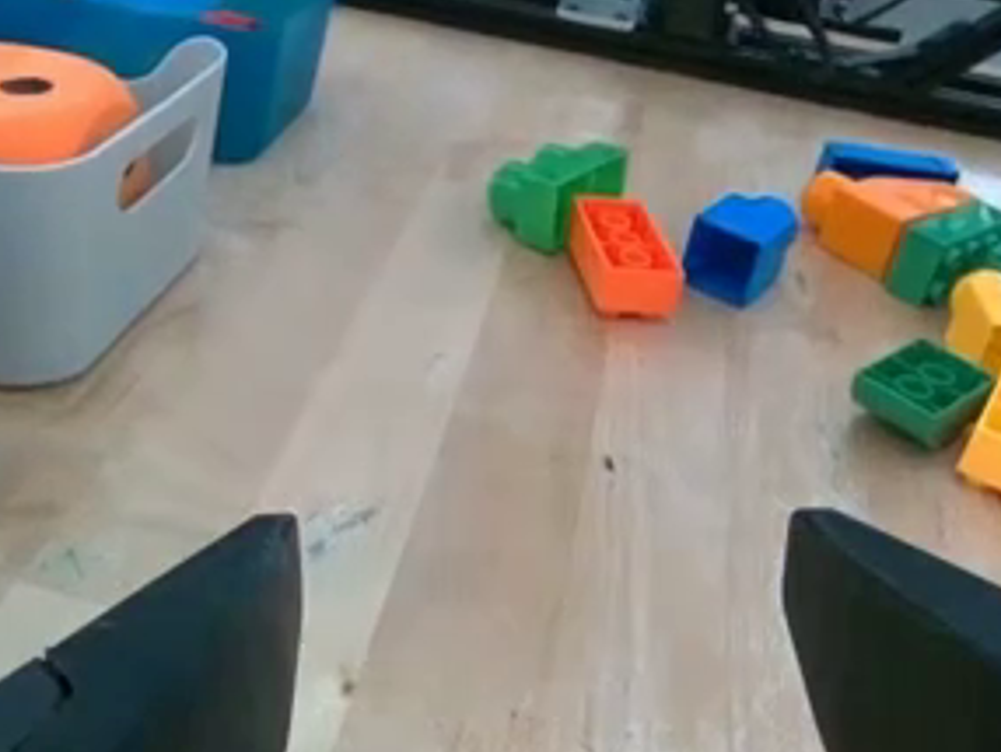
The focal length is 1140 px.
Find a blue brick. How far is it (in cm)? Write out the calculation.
Position in the image: (747, 229)
Edge pixels: (715, 294), (758, 198)
Apparent span = √((758 - 715)² + (294 - 198)²) = 105 px
Actual span ≈ 4.5 cm
Depth = focal length · actual span / apparent span = 1140 · 4.5 / 105 = 48.9 cm
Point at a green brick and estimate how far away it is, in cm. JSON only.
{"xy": [925, 389], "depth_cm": 41.0}
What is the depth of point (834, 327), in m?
0.478
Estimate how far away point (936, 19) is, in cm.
92.5
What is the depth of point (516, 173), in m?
0.492
